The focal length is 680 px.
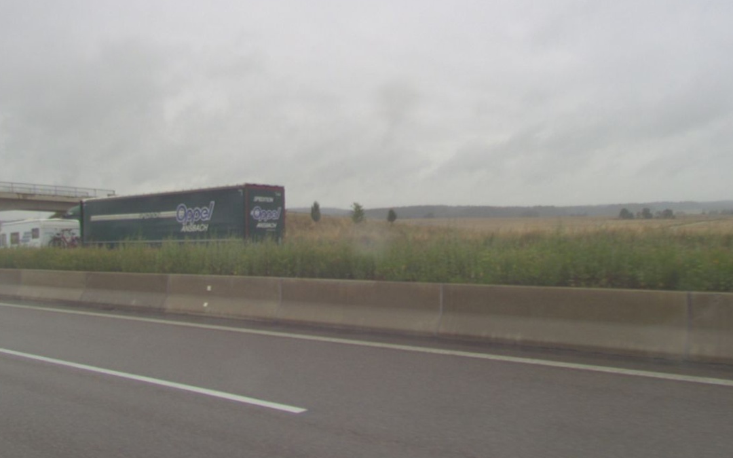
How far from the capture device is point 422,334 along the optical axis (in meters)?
10.9

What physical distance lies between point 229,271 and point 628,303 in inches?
319

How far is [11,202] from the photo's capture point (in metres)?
69.5

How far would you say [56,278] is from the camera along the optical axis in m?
17.7

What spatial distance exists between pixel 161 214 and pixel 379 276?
23.9 meters

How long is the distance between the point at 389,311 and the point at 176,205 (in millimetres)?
23515

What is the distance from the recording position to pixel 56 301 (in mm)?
17573

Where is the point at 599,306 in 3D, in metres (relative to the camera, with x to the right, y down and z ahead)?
(3.13, 1.02, 9.48)

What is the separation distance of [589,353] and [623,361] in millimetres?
438

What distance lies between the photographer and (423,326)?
10.9 m

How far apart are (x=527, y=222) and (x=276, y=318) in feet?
83.7

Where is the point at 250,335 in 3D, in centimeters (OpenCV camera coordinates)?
(-188, 167, 1073)

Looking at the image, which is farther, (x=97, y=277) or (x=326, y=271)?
(x=97, y=277)

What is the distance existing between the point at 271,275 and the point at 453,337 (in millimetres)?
4550

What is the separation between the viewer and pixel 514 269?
10627 millimetres

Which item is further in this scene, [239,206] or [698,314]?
[239,206]

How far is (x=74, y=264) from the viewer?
687 inches

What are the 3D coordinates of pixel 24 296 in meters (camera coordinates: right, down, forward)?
(-9.78, 1.86, 18.54)

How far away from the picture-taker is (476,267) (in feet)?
36.5

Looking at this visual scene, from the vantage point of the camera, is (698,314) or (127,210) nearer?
(698,314)

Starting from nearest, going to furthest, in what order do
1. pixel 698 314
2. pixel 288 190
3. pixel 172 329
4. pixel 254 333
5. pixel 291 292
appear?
pixel 698 314 → pixel 254 333 → pixel 172 329 → pixel 291 292 → pixel 288 190

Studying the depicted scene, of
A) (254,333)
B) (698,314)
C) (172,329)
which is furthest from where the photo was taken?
(172,329)

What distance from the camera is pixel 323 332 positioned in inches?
470
